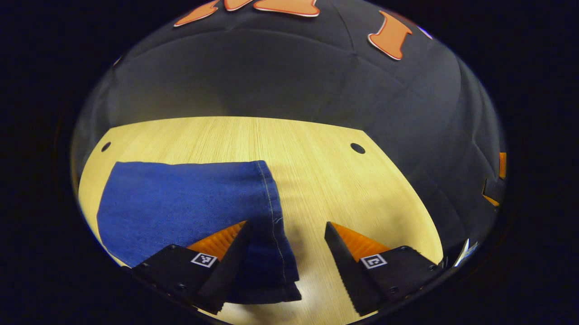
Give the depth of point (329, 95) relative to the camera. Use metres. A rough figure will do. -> 0.35 m
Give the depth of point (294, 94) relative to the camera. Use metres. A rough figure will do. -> 0.35 m
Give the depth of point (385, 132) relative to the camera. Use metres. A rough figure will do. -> 0.41 m
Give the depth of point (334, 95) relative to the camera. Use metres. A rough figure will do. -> 0.35 m
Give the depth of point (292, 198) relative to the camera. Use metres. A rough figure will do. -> 0.22 m
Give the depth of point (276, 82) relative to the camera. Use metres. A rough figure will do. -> 0.32 m
